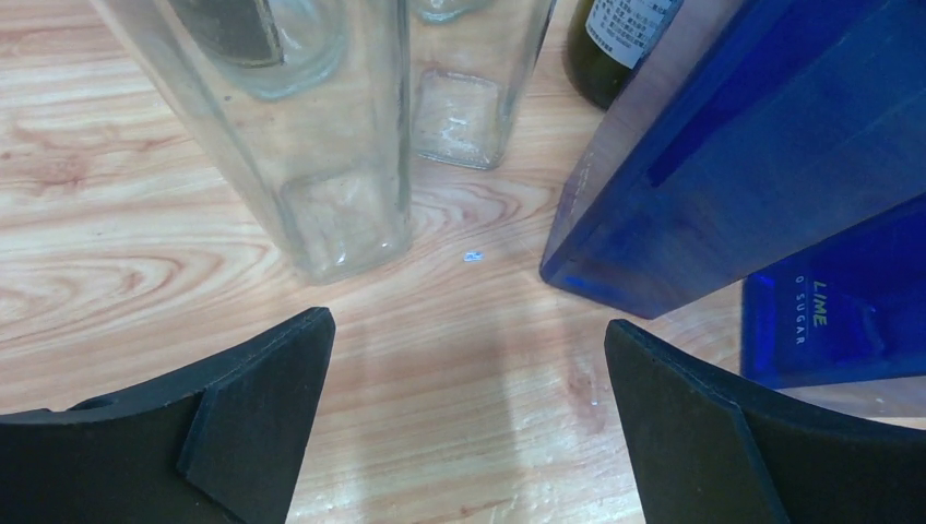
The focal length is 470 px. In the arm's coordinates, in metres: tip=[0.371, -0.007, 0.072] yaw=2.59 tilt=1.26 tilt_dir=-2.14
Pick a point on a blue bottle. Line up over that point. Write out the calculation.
Blue bottle: pixel (780, 153)
Spot straight below the gripper: (459, 361)
Offset right in the picture: about 0.064 m
Offset up in the picture: about 0.025 m
Picture right, in the arm's axes = (cos(yaw), sin(yaw)) = (cos(2.59), sin(2.59)) = (-0.852, 0.524)
Picture up, in the arm's axes = (-sin(yaw), cos(yaw)) = (-0.524, -0.852)
Move = offset right * picture right + offset up * picture up = 0.064 * (-0.852, 0.524) + 0.025 * (-0.524, -0.852) = (-0.068, 0.012) m
Target = tip + move = (0.371, -0.007) + (-0.068, 0.012) = (0.303, 0.005) m
Distance to move = sqrt((-0.068)^2 + 0.012^2) = 0.069 m
Lined up to begin with (within 0.02 m)? 0.069 >= 0.02, so no
